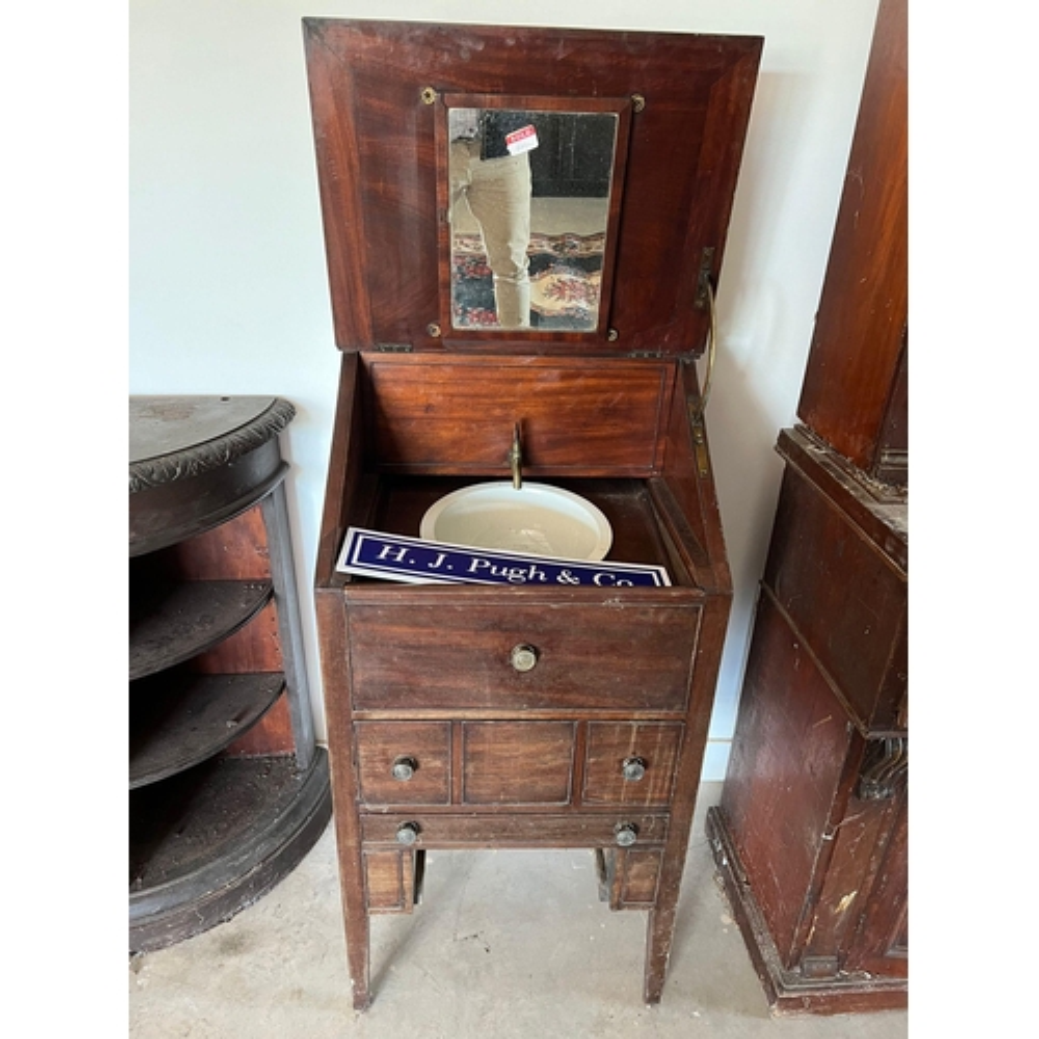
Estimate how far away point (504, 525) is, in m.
1.12
